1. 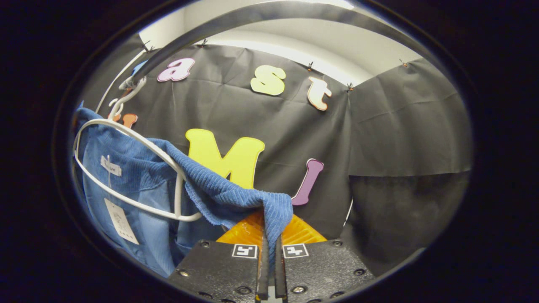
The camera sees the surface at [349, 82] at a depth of 905 millimeters.
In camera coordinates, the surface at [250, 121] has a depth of 575 millimeters.
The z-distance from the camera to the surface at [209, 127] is 516 millimeters.
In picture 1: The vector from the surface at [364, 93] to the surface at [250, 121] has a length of 846 millimeters.
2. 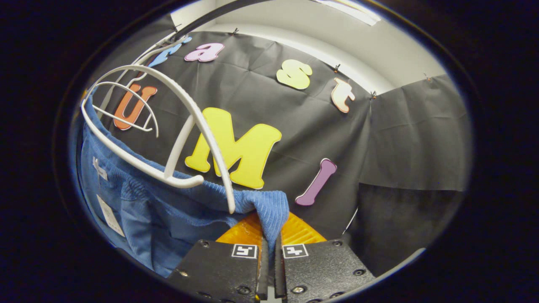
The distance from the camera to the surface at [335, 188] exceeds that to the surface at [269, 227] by 562 millimeters.
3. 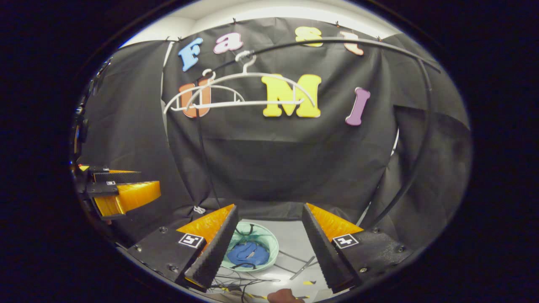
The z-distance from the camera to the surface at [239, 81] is 681 millimeters.
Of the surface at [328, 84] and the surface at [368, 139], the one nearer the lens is the surface at [328, 84].
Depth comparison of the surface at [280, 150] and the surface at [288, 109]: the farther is the surface at [280, 150].
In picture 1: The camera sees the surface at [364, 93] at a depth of 698 millimeters.
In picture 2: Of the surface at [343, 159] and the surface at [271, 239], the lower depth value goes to the surface at [271, 239].
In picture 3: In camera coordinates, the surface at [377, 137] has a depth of 750 millimeters.
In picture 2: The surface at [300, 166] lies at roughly 585 millimeters from the camera.
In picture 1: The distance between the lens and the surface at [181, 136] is 477 millimeters.
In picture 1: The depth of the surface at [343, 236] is 700 millimeters.
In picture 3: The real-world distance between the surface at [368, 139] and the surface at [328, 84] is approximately 511 millimeters.
